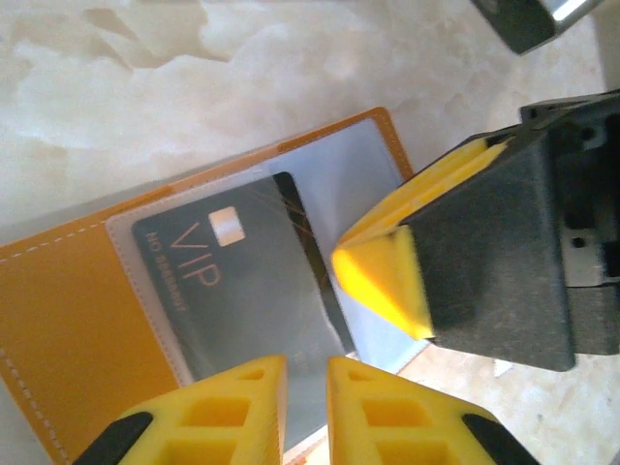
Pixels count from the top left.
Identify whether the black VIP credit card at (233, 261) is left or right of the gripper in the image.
The answer is left.

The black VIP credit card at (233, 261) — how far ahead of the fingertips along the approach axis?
Looks like 1.5 inches.

